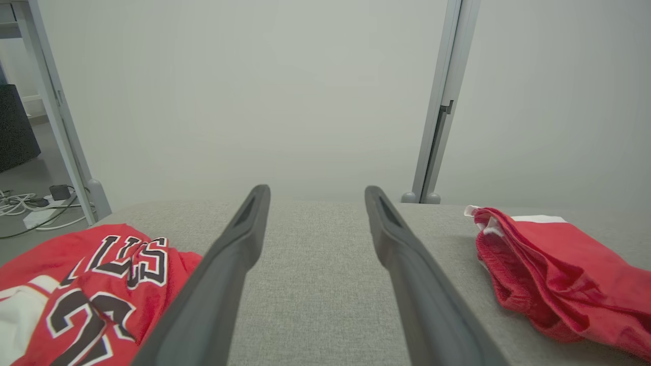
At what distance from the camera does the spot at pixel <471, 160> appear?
0.67 meters.
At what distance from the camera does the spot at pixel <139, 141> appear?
0.66 meters.
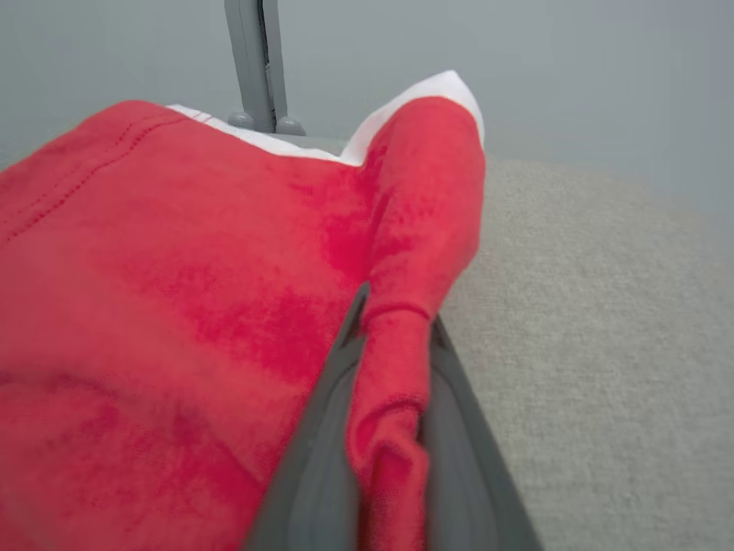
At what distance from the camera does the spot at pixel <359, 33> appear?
0.44 meters.
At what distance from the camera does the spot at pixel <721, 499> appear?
0.11 meters.
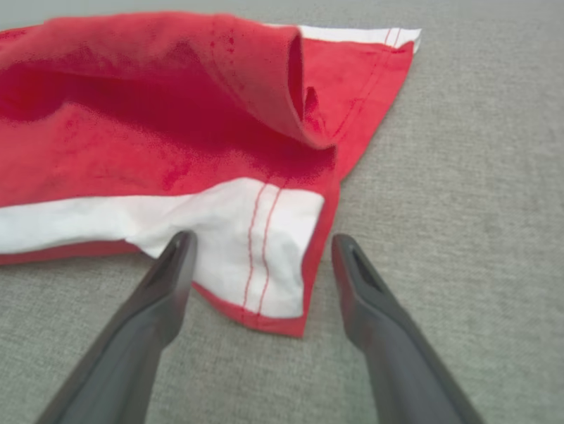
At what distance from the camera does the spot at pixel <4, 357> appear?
0.11 meters.
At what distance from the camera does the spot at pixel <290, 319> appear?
0.10 meters.
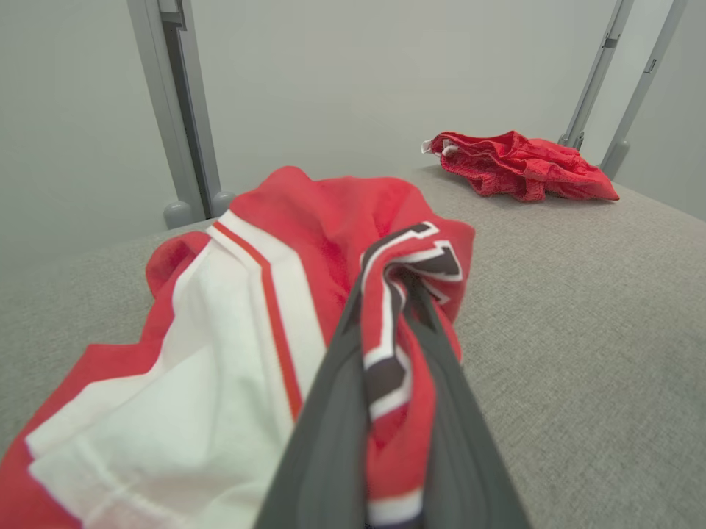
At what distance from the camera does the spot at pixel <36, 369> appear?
0.18 meters.
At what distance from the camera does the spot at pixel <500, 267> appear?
0.25 meters.
